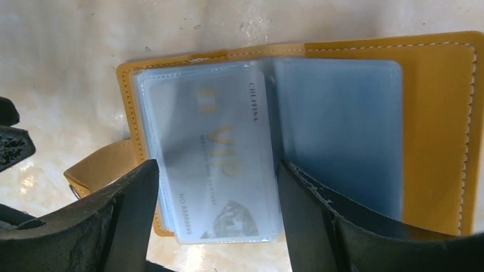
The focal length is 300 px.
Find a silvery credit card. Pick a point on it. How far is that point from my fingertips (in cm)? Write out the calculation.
Where the fingertips would meet: at (217, 165), depth ≈ 14.9 cm
Silvery credit card: at (207, 135), depth ≈ 13.7 cm
Ahead = object depth − fingertip depth = 13.7 − 14.9 = -1.2 cm
Right of the fingertips ≈ -0.4 cm
Down from the fingertips ≈ -1.5 cm
Straight-line distance = √(ahead² + right² + down²) = √((-1.2)² + (-0.4)² + (-1.5)²) = 2.0 cm
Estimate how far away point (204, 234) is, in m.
0.154
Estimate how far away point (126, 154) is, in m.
0.168
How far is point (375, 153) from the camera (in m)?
0.113
